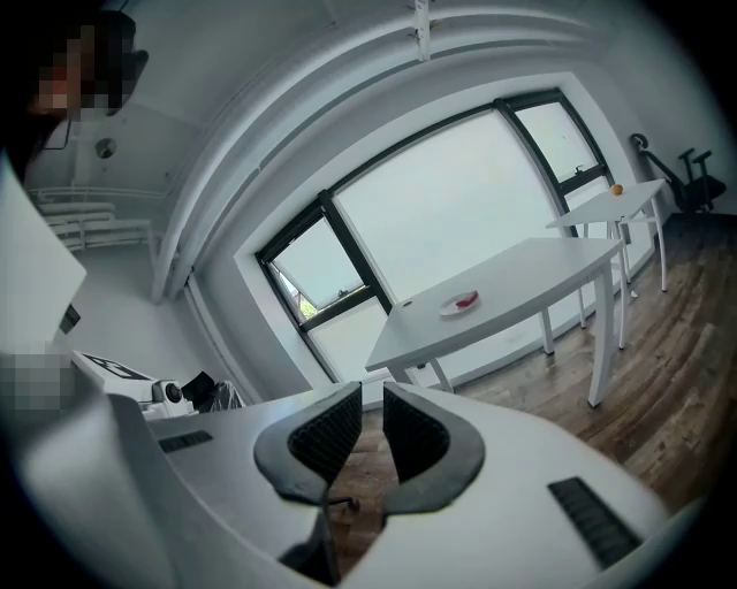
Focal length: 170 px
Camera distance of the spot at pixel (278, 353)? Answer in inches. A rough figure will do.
53 in.

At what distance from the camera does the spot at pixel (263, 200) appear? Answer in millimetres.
1021 mm.

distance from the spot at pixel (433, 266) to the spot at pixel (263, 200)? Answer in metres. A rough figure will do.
1.27 m.

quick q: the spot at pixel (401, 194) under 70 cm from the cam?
No.

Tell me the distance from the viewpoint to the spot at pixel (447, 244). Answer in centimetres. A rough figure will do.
108 cm.

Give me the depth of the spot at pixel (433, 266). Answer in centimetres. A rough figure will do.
114 cm.

